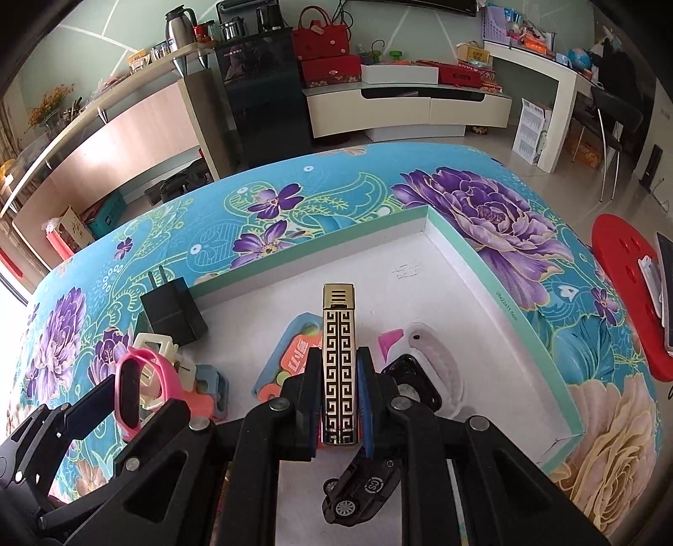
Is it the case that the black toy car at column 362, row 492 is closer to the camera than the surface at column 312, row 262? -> Yes
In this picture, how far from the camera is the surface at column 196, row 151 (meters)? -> 1.213 m
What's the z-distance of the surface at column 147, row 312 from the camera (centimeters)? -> 16.6 cm
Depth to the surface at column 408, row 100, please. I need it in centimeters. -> 101.2 cm
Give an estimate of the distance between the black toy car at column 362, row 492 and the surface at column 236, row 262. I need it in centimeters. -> 22.4 cm
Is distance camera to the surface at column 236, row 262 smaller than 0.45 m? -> Yes
